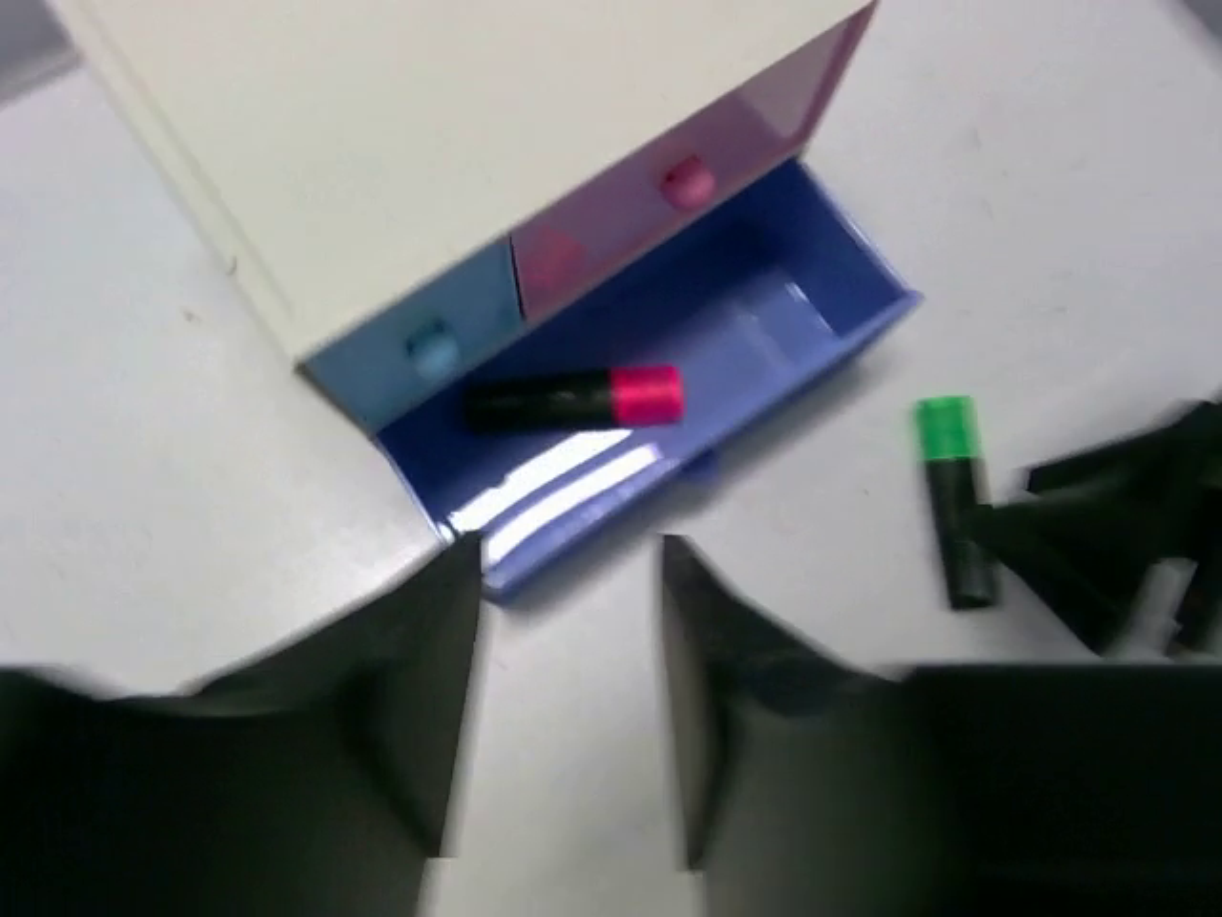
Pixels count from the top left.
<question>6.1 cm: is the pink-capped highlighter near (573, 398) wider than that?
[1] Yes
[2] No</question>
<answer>[2] No</answer>
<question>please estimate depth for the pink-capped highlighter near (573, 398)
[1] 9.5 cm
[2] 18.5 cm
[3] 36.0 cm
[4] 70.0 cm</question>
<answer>[3] 36.0 cm</answer>
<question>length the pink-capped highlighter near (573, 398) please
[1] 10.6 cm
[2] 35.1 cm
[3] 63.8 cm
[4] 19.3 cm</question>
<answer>[1] 10.6 cm</answer>
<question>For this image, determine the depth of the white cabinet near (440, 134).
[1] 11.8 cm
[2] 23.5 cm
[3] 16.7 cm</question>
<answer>[2] 23.5 cm</answer>
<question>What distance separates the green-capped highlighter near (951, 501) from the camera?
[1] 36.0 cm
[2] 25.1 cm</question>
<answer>[1] 36.0 cm</answer>
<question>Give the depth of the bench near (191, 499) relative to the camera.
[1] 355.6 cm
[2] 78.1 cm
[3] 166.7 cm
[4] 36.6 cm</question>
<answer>[4] 36.6 cm</answer>
